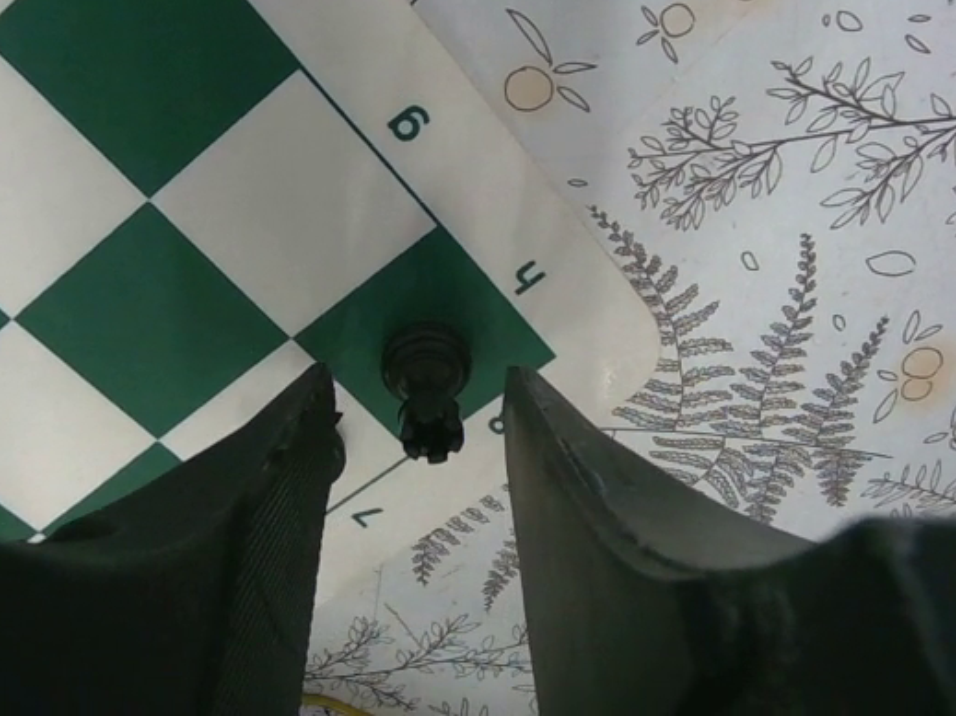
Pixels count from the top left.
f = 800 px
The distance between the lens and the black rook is 15cm.
